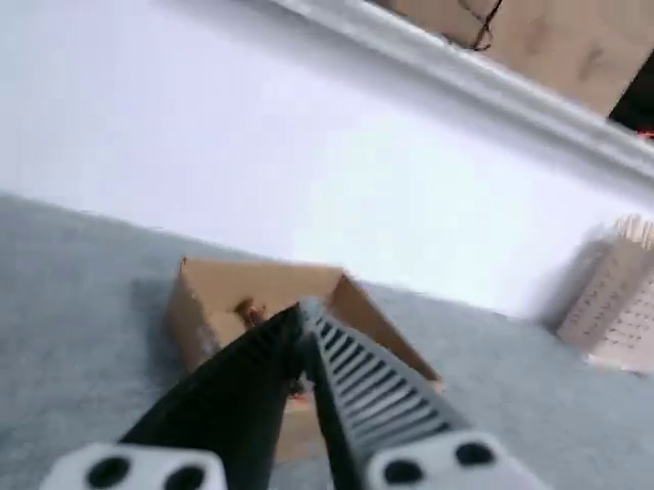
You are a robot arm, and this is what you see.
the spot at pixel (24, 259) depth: 33.0 cm
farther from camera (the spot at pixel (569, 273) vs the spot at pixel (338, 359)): The spot at pixel (569, 273)
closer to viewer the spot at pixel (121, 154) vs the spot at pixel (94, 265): The spot at pixel (94, 265)
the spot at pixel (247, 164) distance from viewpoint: 45.3 cm
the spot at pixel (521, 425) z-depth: 39.9 cm
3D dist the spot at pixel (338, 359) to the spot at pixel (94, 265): 31.5 cm
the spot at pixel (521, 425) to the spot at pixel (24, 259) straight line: 41.6 cm
